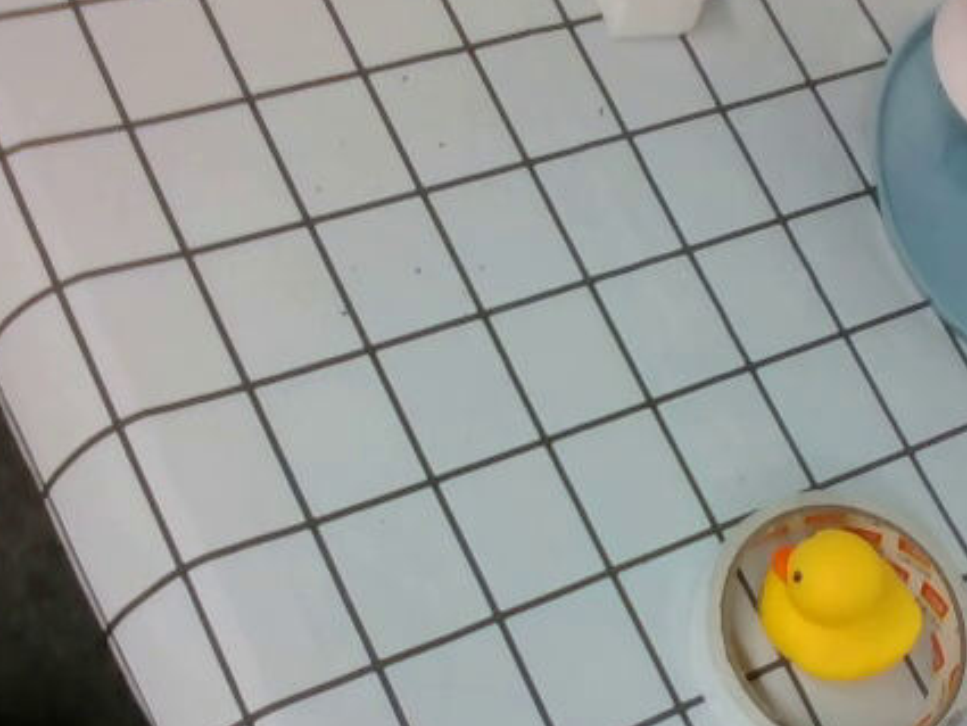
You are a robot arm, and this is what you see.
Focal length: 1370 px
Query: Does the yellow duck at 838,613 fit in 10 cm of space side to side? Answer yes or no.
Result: yes
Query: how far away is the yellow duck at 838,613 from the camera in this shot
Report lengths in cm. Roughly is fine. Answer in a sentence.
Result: Seen from the camera, the yellow duck at 838,613 lies at a depth of 41 cm.
